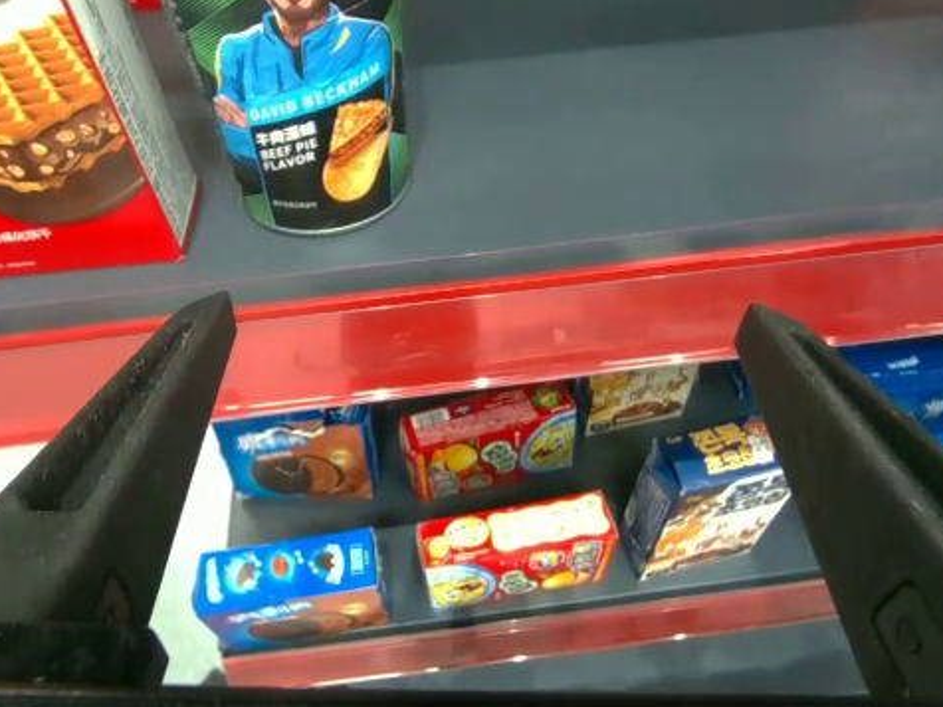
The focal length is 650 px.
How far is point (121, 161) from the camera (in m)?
0.200
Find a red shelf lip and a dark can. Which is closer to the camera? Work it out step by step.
Red shelf lip: pixel (696, 616), depth ≈ 55.7 cm
Dark can: pixel (296, 52), depth ≈ 18.7 cm
Depths: 18.7 < 55.7
Answer: dark can
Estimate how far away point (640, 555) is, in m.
0.538
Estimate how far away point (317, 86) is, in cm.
19.6
